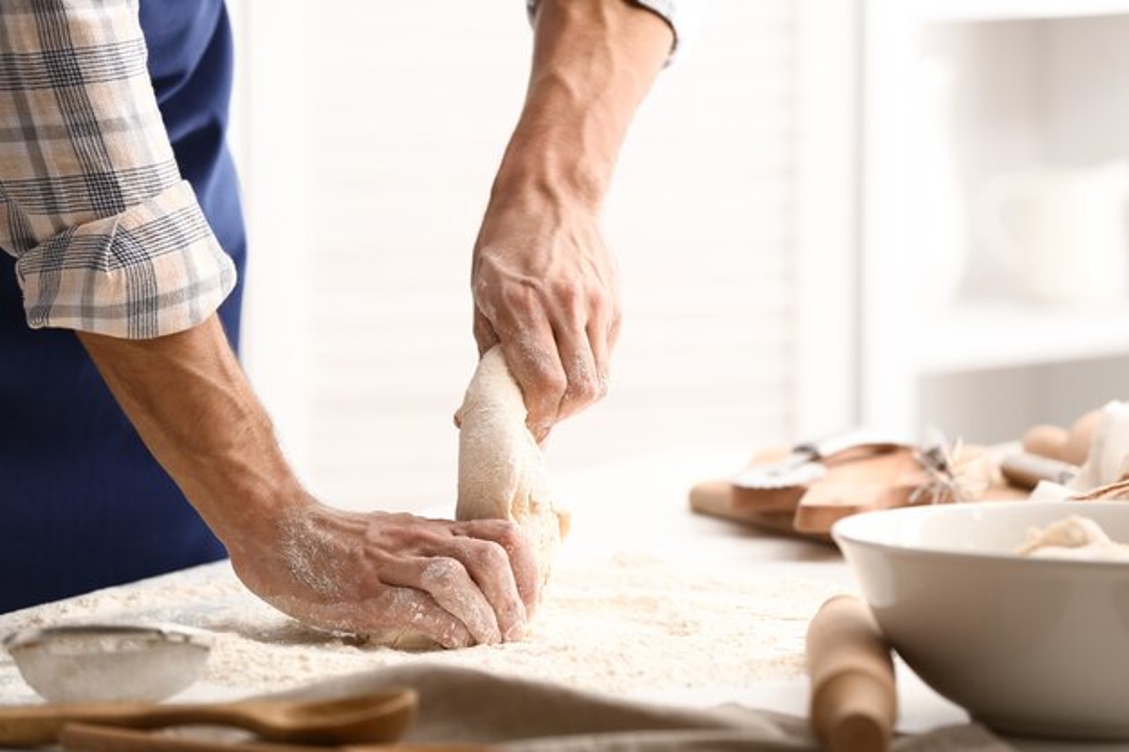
So how far away from us is the dough @ x=505, y=462 in this picture?
(a) 0.9 m (b) 1.7 m (c) 3.1 m (d) 5.8 m

b

Which sits further from the lens, the checkered fabric cuff @ x=128, y=271 or the wooden cutting board @ x=835, y=491?
(a) the checkered fabric cuff (b) the wooden cutting board

b

